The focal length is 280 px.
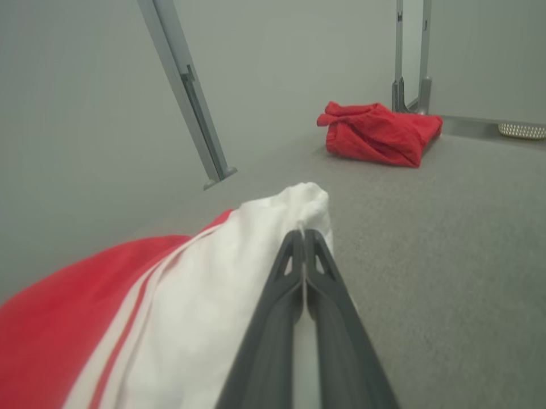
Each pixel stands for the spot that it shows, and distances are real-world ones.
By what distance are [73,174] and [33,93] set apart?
14.1 cm

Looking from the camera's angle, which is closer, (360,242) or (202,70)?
(360,242)

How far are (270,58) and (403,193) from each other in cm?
61.9

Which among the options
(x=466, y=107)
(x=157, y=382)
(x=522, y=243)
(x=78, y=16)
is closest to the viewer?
(x=157, y=382)

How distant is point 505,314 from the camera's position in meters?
0.17

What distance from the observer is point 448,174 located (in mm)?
307

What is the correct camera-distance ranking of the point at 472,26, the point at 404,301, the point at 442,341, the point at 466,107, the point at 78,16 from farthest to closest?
the point at 466,107
the point at 472,26
the point at 78,16
the point at 404,301
the point at 442,341

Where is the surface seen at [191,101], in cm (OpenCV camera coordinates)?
(-18.4, -23.4, 67.0)

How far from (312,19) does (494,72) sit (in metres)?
0.69

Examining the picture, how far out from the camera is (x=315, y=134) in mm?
516

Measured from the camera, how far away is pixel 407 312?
18.0cm

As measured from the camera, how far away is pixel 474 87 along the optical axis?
0.98 m

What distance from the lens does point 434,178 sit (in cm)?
30.6

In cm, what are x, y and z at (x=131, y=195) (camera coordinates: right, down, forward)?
(-29.7, -1.9, 62.7)

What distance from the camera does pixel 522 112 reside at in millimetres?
902

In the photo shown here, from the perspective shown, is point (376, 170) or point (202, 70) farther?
point (202, 70)

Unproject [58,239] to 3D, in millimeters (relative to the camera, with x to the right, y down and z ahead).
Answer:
(-399, 66, 558)

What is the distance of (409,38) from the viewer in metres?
1.11

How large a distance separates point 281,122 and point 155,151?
0.38m

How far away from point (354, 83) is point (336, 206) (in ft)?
2.88

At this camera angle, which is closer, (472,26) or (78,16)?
(78,16)

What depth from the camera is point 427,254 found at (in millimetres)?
216

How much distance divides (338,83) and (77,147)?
77.9 centimetres
